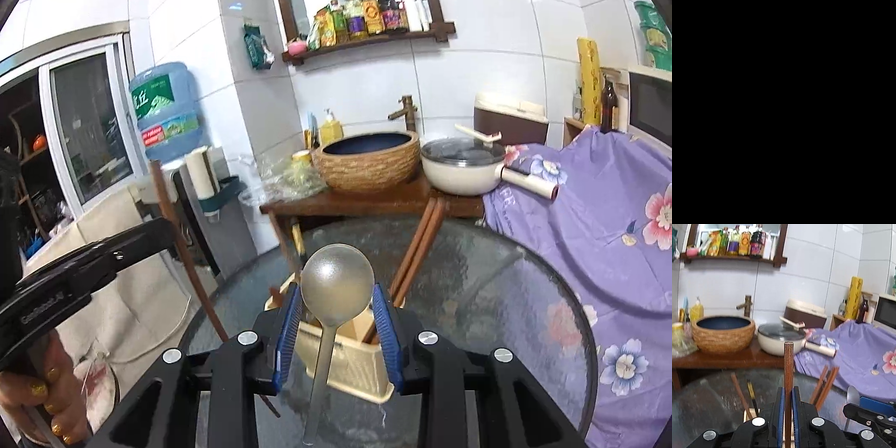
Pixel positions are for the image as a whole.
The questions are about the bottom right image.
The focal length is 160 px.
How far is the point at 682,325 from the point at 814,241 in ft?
3.83

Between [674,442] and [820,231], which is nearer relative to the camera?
[674,442]

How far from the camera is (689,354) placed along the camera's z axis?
75.6cm

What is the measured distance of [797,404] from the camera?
92 millimetres

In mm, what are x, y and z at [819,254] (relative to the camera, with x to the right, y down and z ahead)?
(278, -670, 1159)

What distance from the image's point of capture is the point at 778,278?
3.768 ft

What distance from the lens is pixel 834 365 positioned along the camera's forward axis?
2.726ft

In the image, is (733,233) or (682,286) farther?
(682,286)

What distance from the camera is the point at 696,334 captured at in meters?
0.75

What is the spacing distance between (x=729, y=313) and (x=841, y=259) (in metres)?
1.03

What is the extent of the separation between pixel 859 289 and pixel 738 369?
1066 mm

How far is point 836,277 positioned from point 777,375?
1.01 meters

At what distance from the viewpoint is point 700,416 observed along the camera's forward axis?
407mm

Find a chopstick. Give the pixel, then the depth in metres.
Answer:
(788, 373), 0.113 metres

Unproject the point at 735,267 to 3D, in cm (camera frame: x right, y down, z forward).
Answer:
(-34.7, -49.8, 103.6)

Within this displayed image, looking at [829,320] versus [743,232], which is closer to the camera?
[743,232]

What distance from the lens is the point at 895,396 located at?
0.59 m

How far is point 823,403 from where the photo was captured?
54.9 centimetres
